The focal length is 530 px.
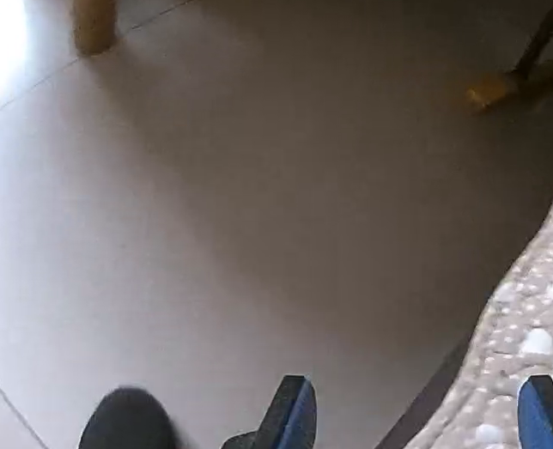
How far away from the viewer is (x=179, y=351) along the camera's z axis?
19.57 inches

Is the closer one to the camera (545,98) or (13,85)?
(13,85)

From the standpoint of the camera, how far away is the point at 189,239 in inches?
21.54

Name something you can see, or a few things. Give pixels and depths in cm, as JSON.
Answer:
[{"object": "pale tiled floor", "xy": [162, 187], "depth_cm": 56.7}]

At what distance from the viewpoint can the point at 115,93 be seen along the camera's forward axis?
609 millimetres

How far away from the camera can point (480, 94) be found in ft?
1.981

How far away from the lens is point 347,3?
750mm

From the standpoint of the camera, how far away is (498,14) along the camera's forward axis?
82.3 centimetres

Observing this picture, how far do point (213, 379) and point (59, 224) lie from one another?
0.228 meters

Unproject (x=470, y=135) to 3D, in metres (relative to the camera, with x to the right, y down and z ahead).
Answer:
(0.259, -0.124, 0.678)

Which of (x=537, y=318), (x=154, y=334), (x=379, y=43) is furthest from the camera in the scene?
(x=379, y=43)

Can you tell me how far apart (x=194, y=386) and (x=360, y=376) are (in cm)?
16.6

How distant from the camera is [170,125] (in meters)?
0.602

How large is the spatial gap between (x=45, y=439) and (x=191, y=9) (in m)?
0.553

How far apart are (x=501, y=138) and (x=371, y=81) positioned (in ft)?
0.666

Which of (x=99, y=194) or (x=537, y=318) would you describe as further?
(x=99, y=194)

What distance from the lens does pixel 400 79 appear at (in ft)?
2.293

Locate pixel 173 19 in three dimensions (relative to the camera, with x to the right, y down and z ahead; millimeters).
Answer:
(-151, -273, 674)
